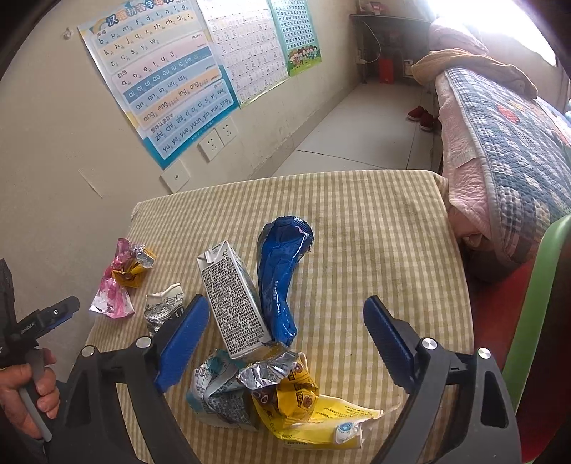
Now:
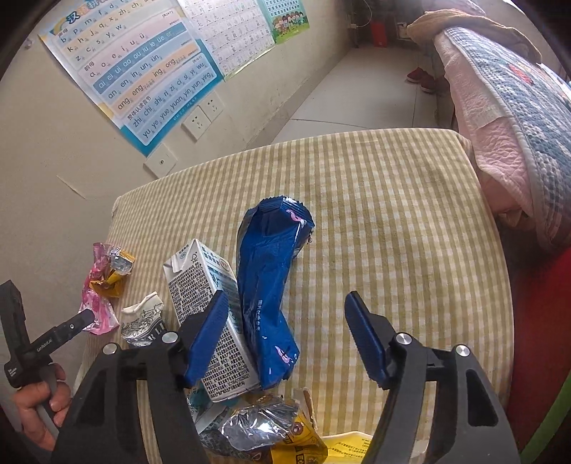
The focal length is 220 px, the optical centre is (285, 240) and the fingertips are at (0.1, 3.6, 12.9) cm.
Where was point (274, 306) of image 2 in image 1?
[286, 287]
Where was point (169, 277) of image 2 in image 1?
[202, 266]
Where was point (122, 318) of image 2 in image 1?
[148, 301]
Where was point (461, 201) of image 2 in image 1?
[428, 227]
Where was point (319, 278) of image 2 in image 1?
[314, 278]
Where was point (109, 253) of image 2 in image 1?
[132, 248]
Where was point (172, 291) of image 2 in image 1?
[205, 276]
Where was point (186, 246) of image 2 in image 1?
[216, 246]
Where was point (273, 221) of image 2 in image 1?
[285, 233]
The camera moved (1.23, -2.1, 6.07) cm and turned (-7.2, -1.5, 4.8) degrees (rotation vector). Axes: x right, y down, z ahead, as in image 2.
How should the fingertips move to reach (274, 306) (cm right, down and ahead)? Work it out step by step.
Same point in image 1: (286, 287)
Lens distortion: small
Corrected for the turn = (286, 287) rotated by (7.2, 1.5, -4.8) degrees = (294, 258)
Shift in y = 258 - 306 = -48 px
Pixels from centre = 258 - 240 = 18 px
Depth = (focal length * move down - pixels from centre * move ahead) / shift = (220 * (-2.1) - 18 * 6.07) / (-48) = (-462 - 109.26) / (-48) = -571.26 / (-48) = 11.9 cm
Right of the camera = (x - centre x) * depth / focal length = (274 - 285) * 11.9 / 220 = -0.6 cm
Down from the camera = (y - centre y) * depth / focal length = (306 - 240) * 11.9 / 220 = 3.6 cm
From the fingertips = (right, down, depth) - fingertips = (-0.6, 3.6, 11.9) - (0.1, 3.6, 12.9) = (-0.7, 0.0, -1.0) cm
If I closed now, would that point be between the fingertips? yes
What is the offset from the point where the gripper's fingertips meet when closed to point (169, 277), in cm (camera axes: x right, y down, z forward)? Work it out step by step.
Same point in image 1: (202, 266)
Lens distortion: too large to triangulate
Estimated depth ~ 14.6 cm
Right of the camera ~ -8.6 cm
Down from the camera ~ 2.7 cm
From the fingertips = (right, down, depth) - fingertips = (-8.6, 2.7, 14.6) - (0.1, 3.6, 12.9) = (-8.7, -0.9, 1.7) cm
If I closed now, would that point be between the fingertips? no
